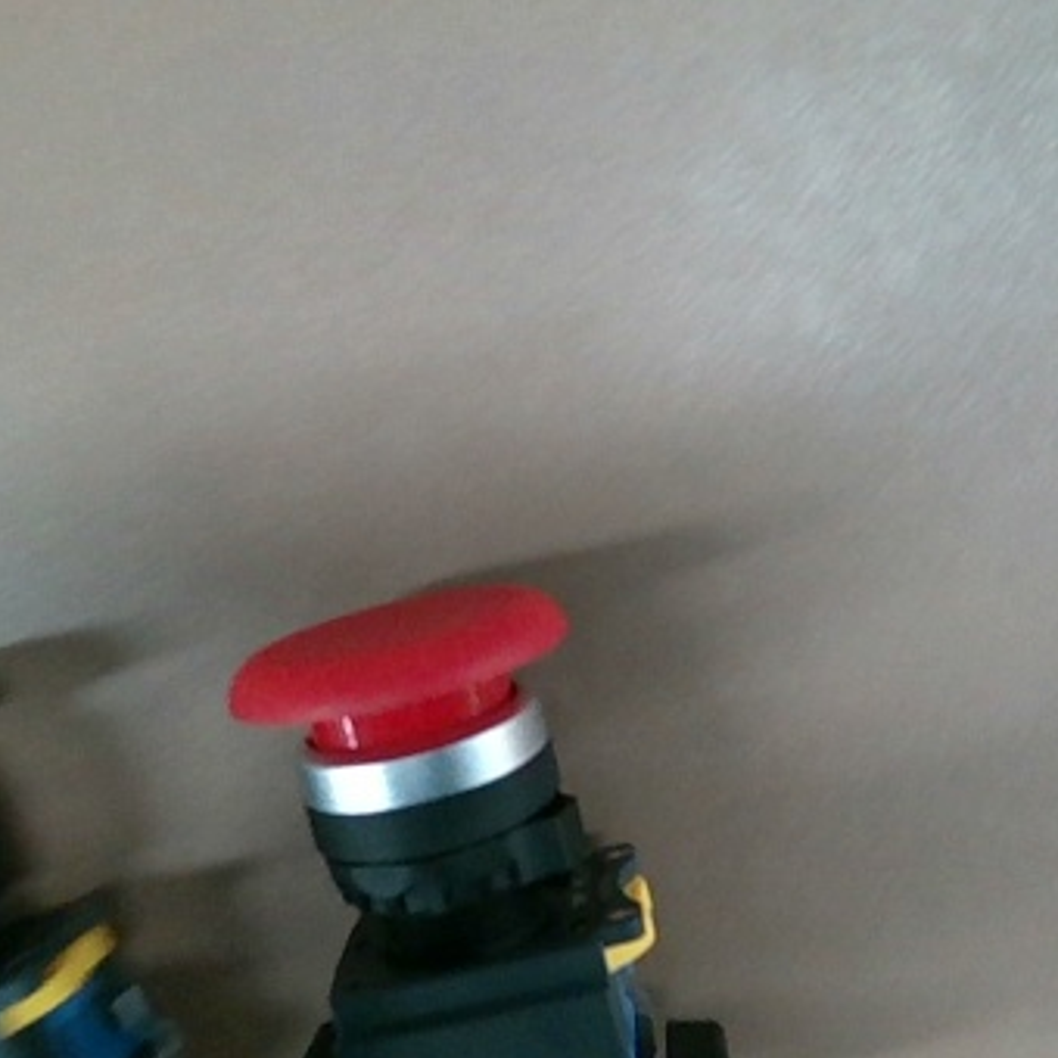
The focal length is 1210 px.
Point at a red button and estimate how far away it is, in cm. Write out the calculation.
Pixel: (409, 673)
Opposite edges: (240, 718), (563, 637)
Size in pixels = sqrt((563 - 240)^2 + (718 - 637)^2) = 333 px
Physical size: about 3.9 cm
Distance = focal length * physical size / size in pixels = 1210 * 3.9 / 333 = 14.2 cm
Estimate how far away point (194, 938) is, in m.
0.179
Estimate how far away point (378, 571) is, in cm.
16.6
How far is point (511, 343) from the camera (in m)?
0.158
